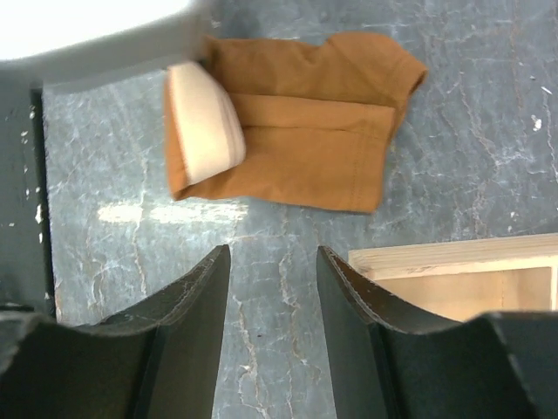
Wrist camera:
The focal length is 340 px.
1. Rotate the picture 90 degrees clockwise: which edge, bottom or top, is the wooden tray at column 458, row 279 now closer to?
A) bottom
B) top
A
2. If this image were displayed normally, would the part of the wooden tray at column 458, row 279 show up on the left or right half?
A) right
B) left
A
